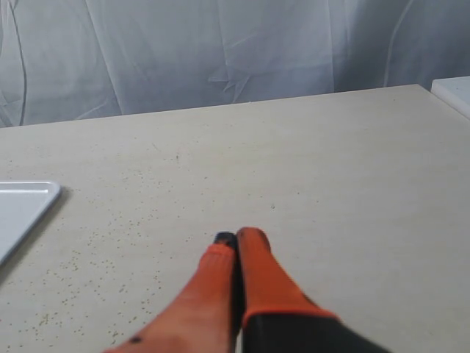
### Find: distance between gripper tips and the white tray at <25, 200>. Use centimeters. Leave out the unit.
40.5

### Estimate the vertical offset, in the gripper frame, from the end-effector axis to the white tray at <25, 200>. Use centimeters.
down by 12.2

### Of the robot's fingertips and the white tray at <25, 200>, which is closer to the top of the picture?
the white tray at <25, 200>

